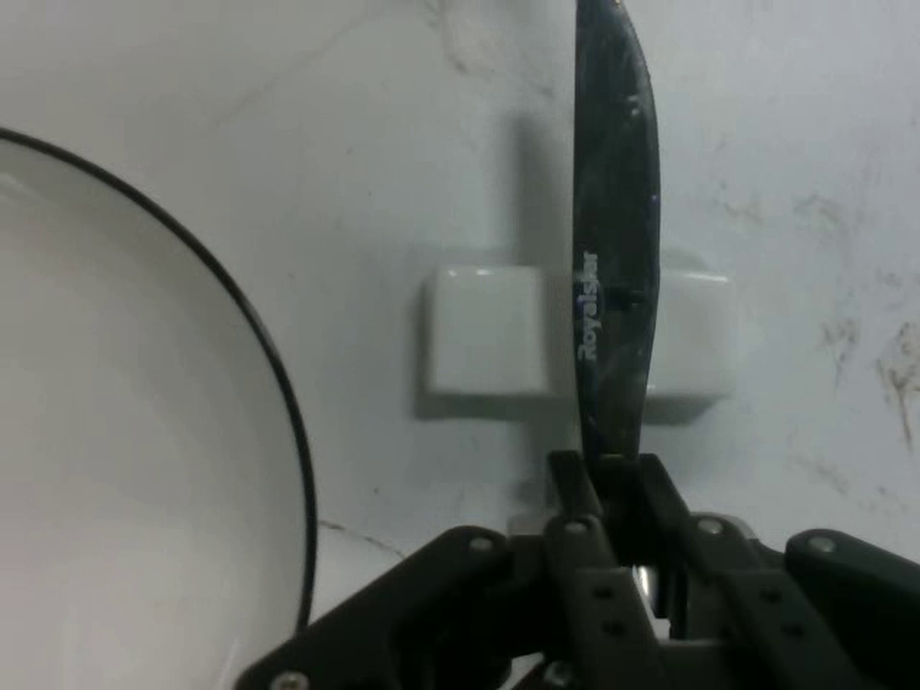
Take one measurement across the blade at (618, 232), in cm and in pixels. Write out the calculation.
Physical span: about 1.7 cm
Opposite edges: (574, 232), (658, 233)
Apparent span = sqrt((658 - 574)^2 + (233 - 232)^2) = 84 px
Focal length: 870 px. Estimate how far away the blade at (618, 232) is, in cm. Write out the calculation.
Distance = focal length * physical span / apparent span = 870 * 1.7 / 84 = 17.6 cm
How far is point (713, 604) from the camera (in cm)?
11.6
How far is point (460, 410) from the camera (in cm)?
21.4
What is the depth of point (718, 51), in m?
0.220
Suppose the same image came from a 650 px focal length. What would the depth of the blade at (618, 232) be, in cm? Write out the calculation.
Distance = focal length * physical span / apparent span = 650 * 1.7 / 84 = 13.2 cm
